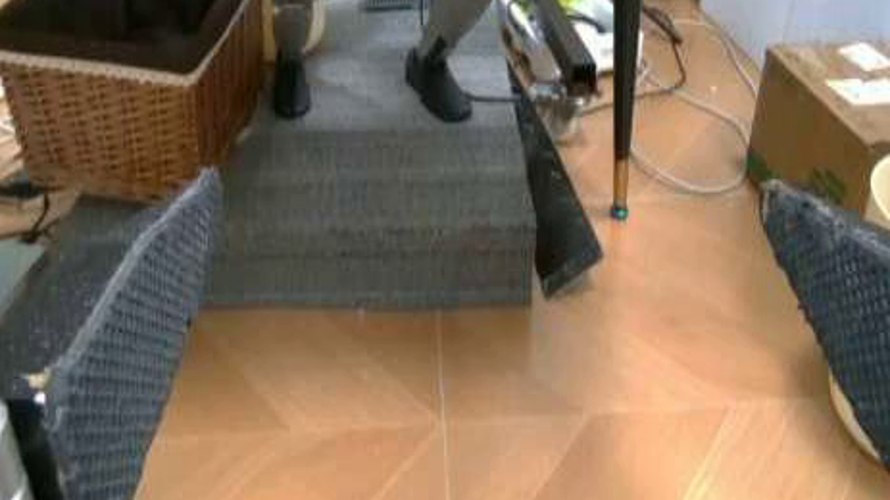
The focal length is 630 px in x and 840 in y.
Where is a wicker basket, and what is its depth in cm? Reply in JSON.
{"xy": [106, 129], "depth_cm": 100.6}
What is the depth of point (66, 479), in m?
0.074
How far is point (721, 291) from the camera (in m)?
1.056
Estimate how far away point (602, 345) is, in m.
0.981
